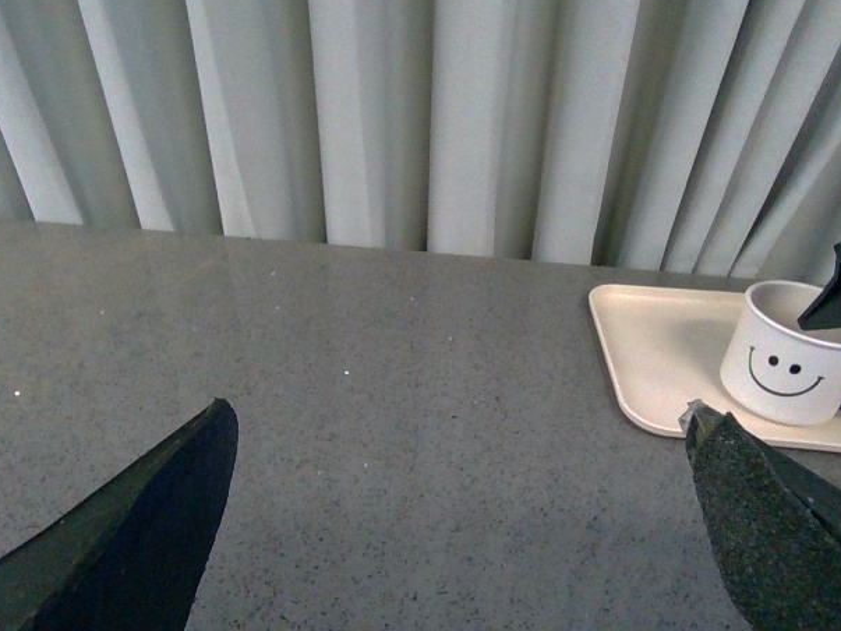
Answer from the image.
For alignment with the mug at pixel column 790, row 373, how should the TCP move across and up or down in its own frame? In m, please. right: 0.282 m, then down: 0.184 m
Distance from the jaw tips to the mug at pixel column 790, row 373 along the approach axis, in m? ~0.257 m
